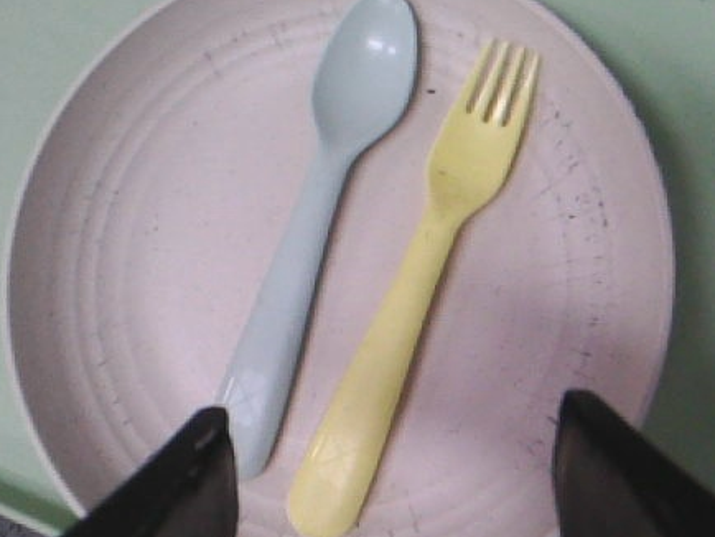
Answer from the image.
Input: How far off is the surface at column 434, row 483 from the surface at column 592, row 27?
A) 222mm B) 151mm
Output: B) 151mm
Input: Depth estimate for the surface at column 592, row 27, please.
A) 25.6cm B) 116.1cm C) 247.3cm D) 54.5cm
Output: A) 25.6cm
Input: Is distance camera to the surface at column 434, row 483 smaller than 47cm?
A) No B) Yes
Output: B) Yes
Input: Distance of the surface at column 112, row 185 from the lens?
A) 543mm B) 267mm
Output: B) 267mm
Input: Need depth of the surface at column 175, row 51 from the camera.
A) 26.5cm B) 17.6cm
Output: A) 26.5cm
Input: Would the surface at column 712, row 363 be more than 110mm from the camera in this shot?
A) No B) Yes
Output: B) Yes
